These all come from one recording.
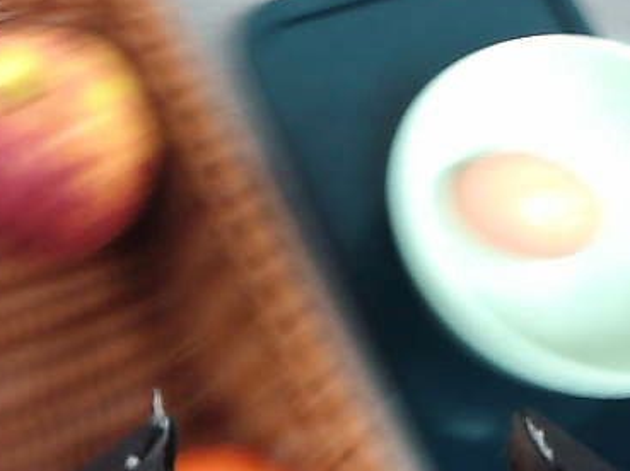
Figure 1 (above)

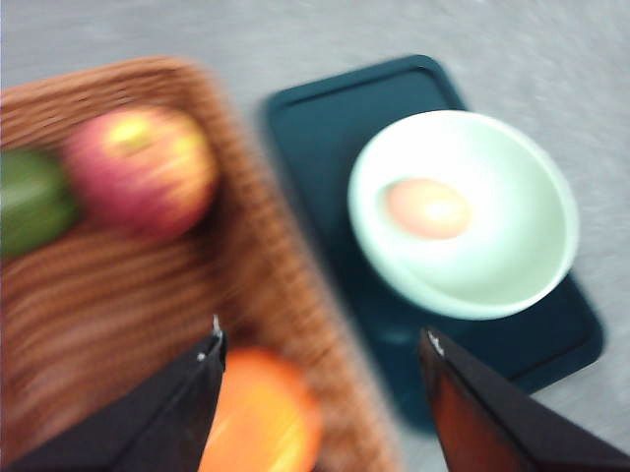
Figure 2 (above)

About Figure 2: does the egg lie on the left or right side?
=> right
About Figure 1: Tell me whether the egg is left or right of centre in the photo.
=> right
